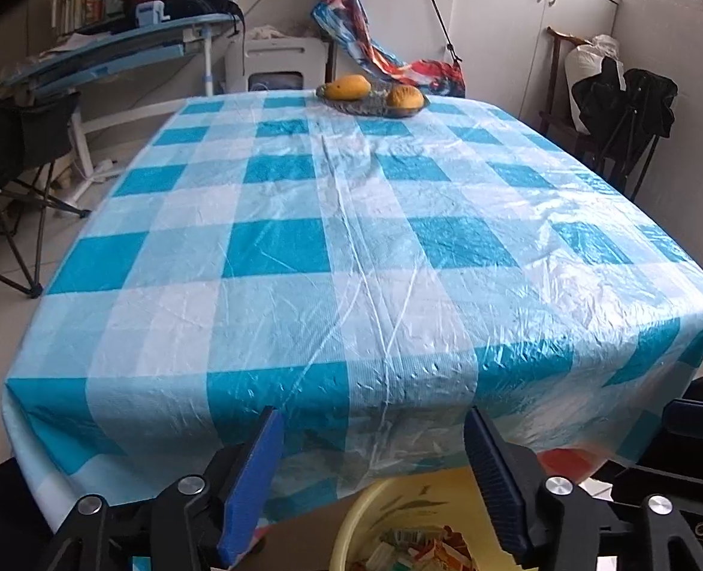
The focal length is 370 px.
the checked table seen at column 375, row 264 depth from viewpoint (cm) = 18.8
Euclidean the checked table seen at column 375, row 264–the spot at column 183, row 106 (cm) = 42.2
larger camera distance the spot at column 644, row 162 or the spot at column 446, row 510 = spot at column 644, row 162
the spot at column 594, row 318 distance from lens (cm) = 16.4
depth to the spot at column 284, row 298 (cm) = 16.5
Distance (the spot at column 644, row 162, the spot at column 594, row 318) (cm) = 132.1
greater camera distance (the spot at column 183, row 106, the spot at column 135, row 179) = spot at column 183, row 106
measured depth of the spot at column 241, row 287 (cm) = 16.8
